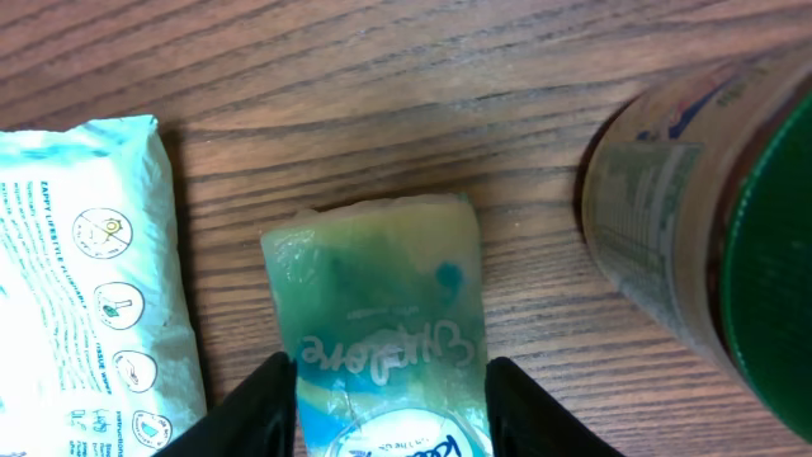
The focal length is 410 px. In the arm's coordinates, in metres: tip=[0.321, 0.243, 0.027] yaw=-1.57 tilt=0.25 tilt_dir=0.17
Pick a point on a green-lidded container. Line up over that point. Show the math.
Green-lidded container: at (692, 241)
Going straight down, the gripper lands at: (402, 367)
Offset right in the picture: about 0.046 m
Offset up in the picture: about 0.038 m
Picture right, in the arm's axes = (cos(yaw), sin(yaw)) = (cos(-1.57), sin(-1.57)) = (0.001, -1.000)
Picture up, in the arm's axes = (-sin(yaw), cos(yaw)) = (1.000, 0.001)
Move = offset right * picture right + offset up * picture up = 0.046 * (0.001, -1.000) + 0.038 * (1.000, 0.001) = (0.038, -0.046) m
Goal = tip + move = (0.321, 0.243) + (0.038, -0.046) = (0.359, 0.197) m
Distance to move = sqrt(0.038^2 + (-0.046)^2) = 0.060 m
Lined up already (within 0.02 m)? 0.060 >= 0.02, so no
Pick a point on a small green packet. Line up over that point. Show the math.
Small green packet: at (374, 292)
Going straight down, the gripper lands at: (402, 367)
Offset right in the picture: about -0.007 m
Offset up in the picture: about 0.019 m
Picture right, in the arm's axes = (cos(yaw), sin(yaw)) = (cos(-1.57), sin(-1.57)) = (0.001, -1.000)
Picture up, in the arm's axes = (-sin(yaw), cos(yaw)) = (1.000, 0.001)
Move = offset right * picture right + offset up * picture up = -0.007 * (0.001, -1.000) + 0.019 * (1.000, 0.001) = (0.019, 0.007) m
Goal = tip + move = (0.321, 0.243) + (0.019, 0.007) = (0.340, 0.250) m
Distance to move = sqrt(0.019^2 + 0.007^2) = 0.02025 m
Lined up already (within 0.02 m)? 0.02025 >= 0.02, so no
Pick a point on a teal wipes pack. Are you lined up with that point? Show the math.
Teal wipes pack: at (88, 279)
Going straight down, the gripper lands at: (402, 367)
Offset right in the picture: about -0.080 m
Offset up in the picture: about 0.019 m
Picture right, in the arm's axes = (cos(yaw), sin(yaw)) = (cos(-1.57), sin(-1.57)) = (0.001, -1.000)
Picture up, in the arm's axes = (-sin(yaw), cos(yaw)) = (1.000, 0.001)
Move = offset right * picture right + offset up * picture up = -0.080 * (0.001, -1.000) + 0.019 * (1.000, 0.001) = (0.019, 0.080) m
Goal = tip + move = (0.321, 0.243) + (0.019, 0.080) = (0.340, 0.323) m
Distance to move = sqrt(0.019^2 + 0.080^2) = 0.082 m
Lined up (within 0.02 m)? 0.082 >= 0.02, so no
